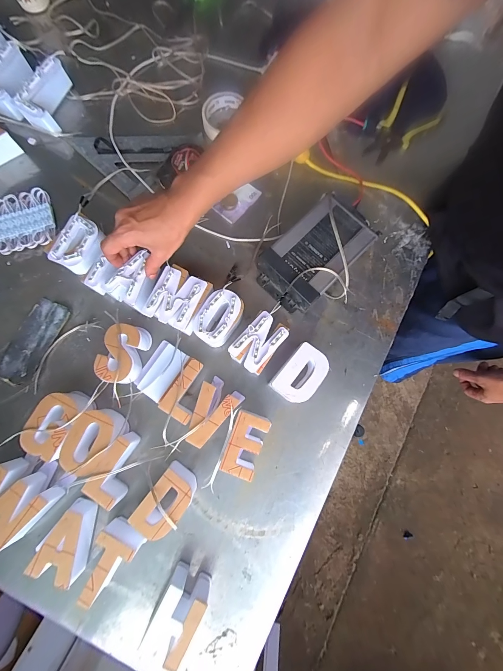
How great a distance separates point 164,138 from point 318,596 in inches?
59.50

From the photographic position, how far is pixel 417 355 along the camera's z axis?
0.655m

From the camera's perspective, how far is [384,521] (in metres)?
1.143

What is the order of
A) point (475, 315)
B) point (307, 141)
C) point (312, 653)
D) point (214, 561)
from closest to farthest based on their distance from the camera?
1. point (307, 141)
2. point (214, 561)
3. point (475, 315)
4. point (312, 653)

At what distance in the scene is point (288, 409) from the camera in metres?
0.452

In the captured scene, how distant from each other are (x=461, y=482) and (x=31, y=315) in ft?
5.193

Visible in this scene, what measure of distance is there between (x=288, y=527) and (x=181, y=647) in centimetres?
18.4

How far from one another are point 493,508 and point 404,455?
42.1cm

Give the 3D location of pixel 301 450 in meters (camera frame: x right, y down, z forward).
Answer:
(0.076, 0.176, 0.438)

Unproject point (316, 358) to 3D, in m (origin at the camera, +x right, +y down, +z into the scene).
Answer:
(0.097, 0.034, 0.421)

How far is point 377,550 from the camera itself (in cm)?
114.3

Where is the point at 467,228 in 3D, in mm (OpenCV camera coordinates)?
(298, -147, 394)

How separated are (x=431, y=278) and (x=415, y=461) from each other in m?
0.977

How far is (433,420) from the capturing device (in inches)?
49.49

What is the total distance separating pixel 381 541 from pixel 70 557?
4.023 ft

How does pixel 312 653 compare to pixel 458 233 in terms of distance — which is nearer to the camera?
pixel 458 233

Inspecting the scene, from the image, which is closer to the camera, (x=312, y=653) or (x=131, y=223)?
(x=131, y=223)

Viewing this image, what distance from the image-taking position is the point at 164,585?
388 mm

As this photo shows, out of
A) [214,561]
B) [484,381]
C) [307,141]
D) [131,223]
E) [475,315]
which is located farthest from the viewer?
[484,381]

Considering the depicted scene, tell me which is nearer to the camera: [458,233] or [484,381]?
[458,233]

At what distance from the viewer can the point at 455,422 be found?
1.265 m

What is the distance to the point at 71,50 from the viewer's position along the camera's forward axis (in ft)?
1.849

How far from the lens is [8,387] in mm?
439
